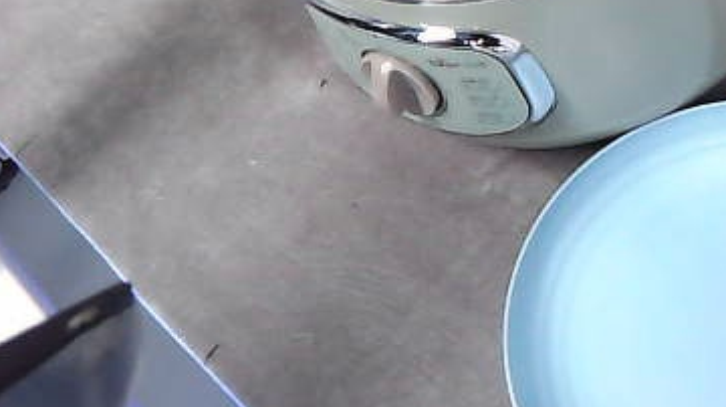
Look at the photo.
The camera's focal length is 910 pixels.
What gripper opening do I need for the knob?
Approx. 40 mm.
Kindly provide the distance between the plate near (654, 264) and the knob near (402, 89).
Approx. 135 mm.
